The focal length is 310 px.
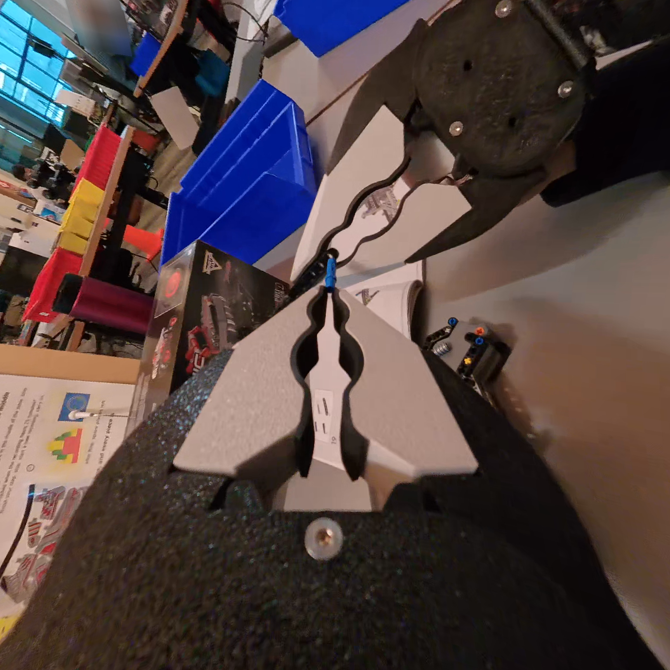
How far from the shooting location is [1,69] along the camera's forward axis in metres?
4.586

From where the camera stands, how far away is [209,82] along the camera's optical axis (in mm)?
3030

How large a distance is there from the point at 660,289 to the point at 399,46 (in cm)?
21.1

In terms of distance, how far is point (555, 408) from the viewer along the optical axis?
0.718ft

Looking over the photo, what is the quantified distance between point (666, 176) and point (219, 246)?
47.0 centimetres

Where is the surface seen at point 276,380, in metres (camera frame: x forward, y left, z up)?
(0.086, 0.016, -0.012)

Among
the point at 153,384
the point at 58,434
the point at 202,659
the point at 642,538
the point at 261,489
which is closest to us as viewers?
the point at 202,659

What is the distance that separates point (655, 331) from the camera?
0.197 metres

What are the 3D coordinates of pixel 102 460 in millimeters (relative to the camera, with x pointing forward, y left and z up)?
(345, 258, -138)

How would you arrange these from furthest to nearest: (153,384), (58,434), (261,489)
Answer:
(58,434), (153,384), (261,489)

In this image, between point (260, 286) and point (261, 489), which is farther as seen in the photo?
point (260, 286)

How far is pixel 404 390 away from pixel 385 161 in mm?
121

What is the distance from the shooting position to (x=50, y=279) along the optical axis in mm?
1350

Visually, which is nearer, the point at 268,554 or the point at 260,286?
the point at 268,554

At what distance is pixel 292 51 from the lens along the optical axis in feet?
2.184

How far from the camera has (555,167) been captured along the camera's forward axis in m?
0.168

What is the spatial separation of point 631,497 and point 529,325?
4.56 inches

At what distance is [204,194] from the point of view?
23.61 inches

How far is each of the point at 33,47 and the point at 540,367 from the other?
7.929 meters

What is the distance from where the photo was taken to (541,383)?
22.7 centimetres

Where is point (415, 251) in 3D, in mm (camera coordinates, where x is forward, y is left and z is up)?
(164, -42, 44)

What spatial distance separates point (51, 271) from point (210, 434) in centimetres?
182.0

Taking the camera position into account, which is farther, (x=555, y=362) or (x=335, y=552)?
(x=555, y=362)
